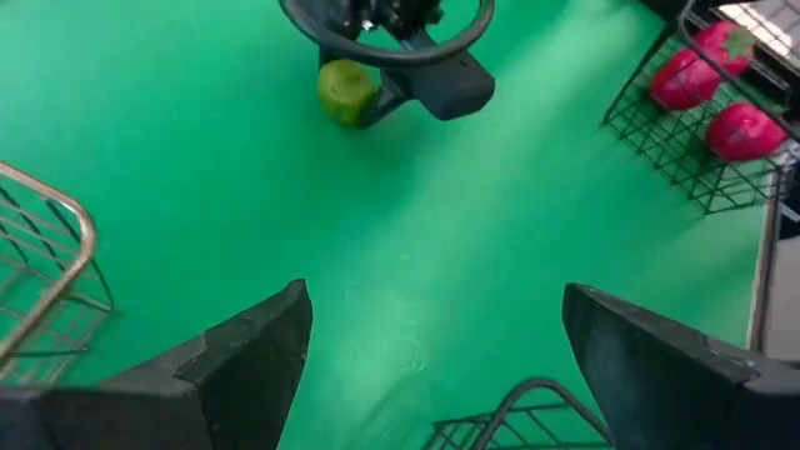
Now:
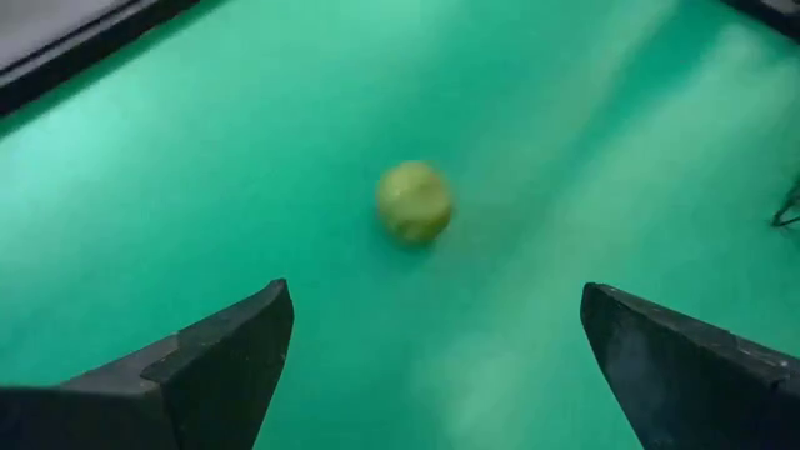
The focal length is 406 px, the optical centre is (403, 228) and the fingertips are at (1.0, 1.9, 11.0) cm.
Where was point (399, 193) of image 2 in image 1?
[331, 82]
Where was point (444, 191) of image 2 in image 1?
[367, 81]
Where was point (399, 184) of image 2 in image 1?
[330, 76]
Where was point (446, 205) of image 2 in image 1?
[370, 91]
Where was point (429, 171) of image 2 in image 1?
[353, 68]
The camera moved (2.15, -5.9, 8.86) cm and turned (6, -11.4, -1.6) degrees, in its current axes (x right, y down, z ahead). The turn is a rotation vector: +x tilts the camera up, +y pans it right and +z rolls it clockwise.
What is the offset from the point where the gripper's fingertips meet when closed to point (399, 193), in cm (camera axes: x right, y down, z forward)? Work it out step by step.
In image 1: (331, 82)
Lens distortion: small
Without the rotation = (331, 82) rotated by (-6, 11.4, 1.6) degrees = (417, 129)
Disparity in y = 129 - 193 = -64 px
Pixels from centre = 129 - 228 = -99 px
Depth = (focal length * move down - pixels from centre * move ahead) / disparity = (406 * (-5.9) - (-99) * 8.86) / (-64) = (-2395.4 - (-877.14)) / (-64) = -1518.26 / (-64) = 23.7 cm
Right of the camera = (x - centre x) * depth / focal length = (399 - 403) * 23.7 / 406 = -0.2 cm
Down from the camera = (y - centre y) * depth / focal length = (193 - 228) * 23.7 / 406 = -2.0 cm
Offset = (right, down, depth) - fingertips = (-0.2, -2.0, 23.7) - (1.0, 1.9, 11.0) = (-1.2, -3.9, 12.7) cm
If I closed now, would that point be between the fingertips? no
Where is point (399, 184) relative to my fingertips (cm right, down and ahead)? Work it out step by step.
In image 1: (330, 76)
Lens distortion: small
Without the rotation = (330, 76) rotated by (-6, 11.4, 1.6) degrees = (416, 124)
Disparity in y = 124 - 184 = -60 px
Pixels from centre = 124 - 228 = -104 px
Depth = (focal length * move down - pixels from centre * move ahead) / disparity = (406 * (-5.9) - (-104) * 8.86) / (-60) = (-2395.4 - (-921.44)) / (-60) = -1473.96 / (-60) = 24.6 cm
Right of the camera = (x - centre x) * depth / focal length = (399 - 403) * 24.6 / 406 = -0.2 cm
Down from the camera = (y - centre y) * depth / focal length = (184 - 228) * 24.6 / 406 = -2.7 cm
Offset = (right, down, depth) - fingertips = (-0.2, -2.7, 24.6) - (1.0, 1.9, 11.0) = (-1.2, -4.6, 13.6) cm
If I closed now, would that point be between the fingertips? no
